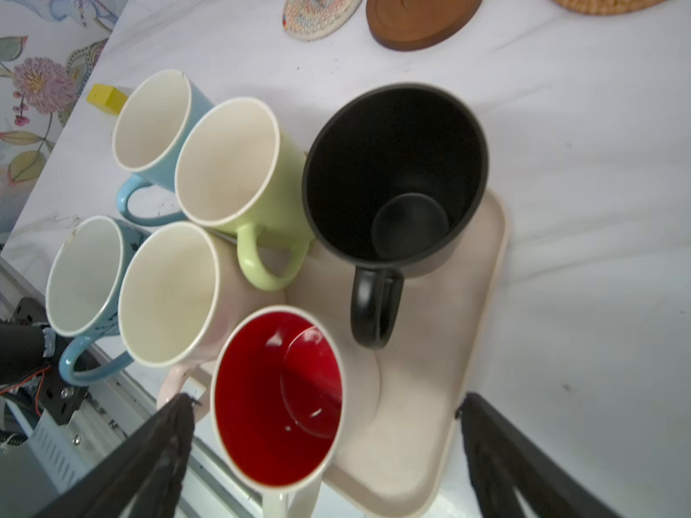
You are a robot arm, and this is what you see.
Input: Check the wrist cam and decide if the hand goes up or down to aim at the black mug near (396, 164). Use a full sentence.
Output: Judging by the wrist camera, the tool tip reaches alignment with the black mug near (396, 164) by moving up.
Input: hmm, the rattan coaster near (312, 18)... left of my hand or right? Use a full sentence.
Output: To line up with the rattan coaster near (312, 18), the gripper must shift left.
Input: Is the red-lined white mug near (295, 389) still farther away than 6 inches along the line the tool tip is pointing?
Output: No
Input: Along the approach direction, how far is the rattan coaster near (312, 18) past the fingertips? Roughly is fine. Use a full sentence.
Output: Projected onto the approach axis, the distance from the fingertips to the rattan coaster near (312, 18) comes to 13 inches.
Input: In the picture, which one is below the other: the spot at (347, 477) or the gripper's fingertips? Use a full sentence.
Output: In the picture, the spot at (347, 477) is below the gripper's fingertips.
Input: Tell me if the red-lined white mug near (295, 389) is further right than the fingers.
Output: No
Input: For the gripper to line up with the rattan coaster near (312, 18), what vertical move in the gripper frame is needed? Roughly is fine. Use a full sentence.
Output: Seen from the wrist camera, the rattan coaster near (312, 18) sits off the gripper axis vertically, at 6 inches up.
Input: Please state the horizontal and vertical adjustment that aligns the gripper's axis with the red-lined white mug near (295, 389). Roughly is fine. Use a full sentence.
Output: It's 1 inch left and 4 inches down in the gripper's frame.
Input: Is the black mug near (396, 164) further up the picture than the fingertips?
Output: Yes.
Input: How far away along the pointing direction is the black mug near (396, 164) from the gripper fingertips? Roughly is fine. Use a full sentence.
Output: To be level with the black mug near (396, 164), the gripper must still advance 6 inches.
